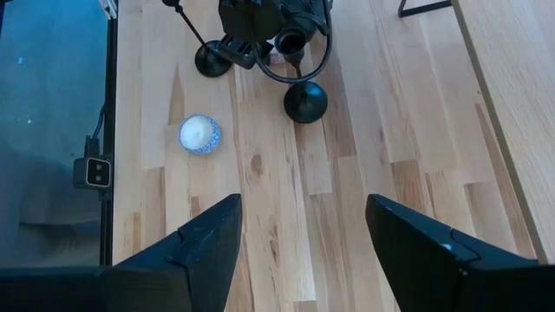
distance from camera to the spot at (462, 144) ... 40.1 centimetres.
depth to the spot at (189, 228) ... 7.5 centimetres.
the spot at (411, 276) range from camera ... 7.7 centimetres.
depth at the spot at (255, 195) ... 43.2 centimetres.
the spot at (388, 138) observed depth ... 41.9 centimetres.
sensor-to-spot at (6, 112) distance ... 53.9 centimetres.
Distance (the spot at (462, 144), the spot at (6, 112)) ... 81.0 centimetres.
